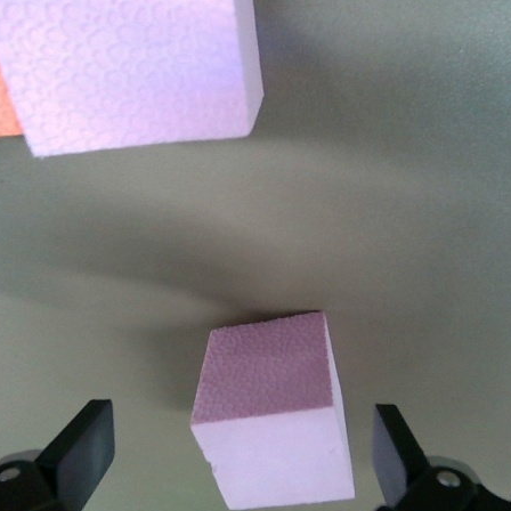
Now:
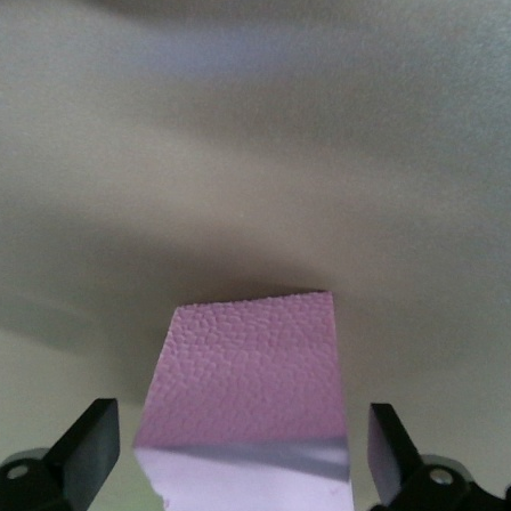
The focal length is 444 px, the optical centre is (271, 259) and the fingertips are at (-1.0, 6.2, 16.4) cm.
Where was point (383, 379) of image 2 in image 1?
[376, 375]
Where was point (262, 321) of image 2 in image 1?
[275, 335]
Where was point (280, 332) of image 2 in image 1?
[287, 342]
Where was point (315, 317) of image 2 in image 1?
[312, 330]
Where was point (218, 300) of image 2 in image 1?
[241, 323]
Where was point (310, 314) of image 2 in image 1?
[309, 328]
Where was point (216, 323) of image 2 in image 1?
[241, 339]
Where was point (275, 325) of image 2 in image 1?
[284, 338]
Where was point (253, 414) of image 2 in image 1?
[271, 398]
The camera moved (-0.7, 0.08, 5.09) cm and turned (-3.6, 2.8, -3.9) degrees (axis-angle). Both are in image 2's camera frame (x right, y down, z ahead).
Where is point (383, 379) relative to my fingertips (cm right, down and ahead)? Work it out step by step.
Same point in image 1: (376, 375)
Lens distortion: small
Corrected for the turn = (376, 375) rotated by (3.6, -2.8, 3.9) degrees = (345, 351)
Disparity in x = 345 - 383 = -38 px
Pixels from centre = 345 - 271 = 74 px
Depth = (focal length × move right - pixels from centre × move ahead) / disparity = (444 × (-0.7) - 74 × 5.09) / (-38) = (-310.8 - 376.66) / (-38) = -687.46 / (-38) = 18.1 cm
Right of the camera = (x - centre x) × depth / focal length = (383 - 271) × 18.1 / 444 = 4.6 cm
Down from the camera = (y - centre y) × depth / focal length = (379 - 259) × 18.1 / 444 = 4.9 cm
From the fingertips = (right, down, depth) - fingertips = (4.6, 4.9, 18.1) - (-1.0, 6.2, 16.4) = (5.6, -1.3, 1.7) cm
Between the fingers? no
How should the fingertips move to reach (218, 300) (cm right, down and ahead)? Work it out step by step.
Same point in image 1: (241, 323)
Lens distortion: small
Corrected for the turn = (241, 323) rotated by (3.6, -2.8, 3.9) degrees = (216, 292)
Disparity in y = 292 - 300 = -8 px, too small to triangulate
Estimated depth ≈ 16.6 cm
Right of the camera = (x - centre x) × depth / focal length = (218 - 271) × 16.6 / 444 = -2.0 cm
Down from the camera = (y - centre y) × depth / focal length = (300 - 259) × 16.6 / 444 = 1.5 cm
From the fingertips = (right, down, depth) - fingertips = (-2.0, 1.5, 16.6) - (-1.0, 6.2, 16.4) = (-1.0, -4.7, 0.2) cm
Between the fingers? no
